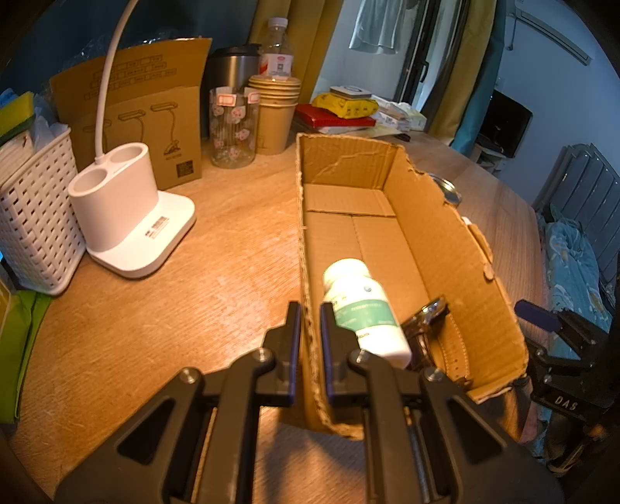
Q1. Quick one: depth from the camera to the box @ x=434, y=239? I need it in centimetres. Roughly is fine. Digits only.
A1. 19

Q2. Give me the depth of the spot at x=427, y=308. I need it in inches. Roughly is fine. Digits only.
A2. 5

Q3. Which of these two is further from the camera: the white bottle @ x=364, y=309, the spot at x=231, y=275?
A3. spot at x=231, y=275

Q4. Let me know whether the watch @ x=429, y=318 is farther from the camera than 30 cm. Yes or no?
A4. No

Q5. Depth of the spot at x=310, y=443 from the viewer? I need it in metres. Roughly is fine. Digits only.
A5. 0.11

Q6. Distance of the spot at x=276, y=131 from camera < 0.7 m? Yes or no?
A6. Yes

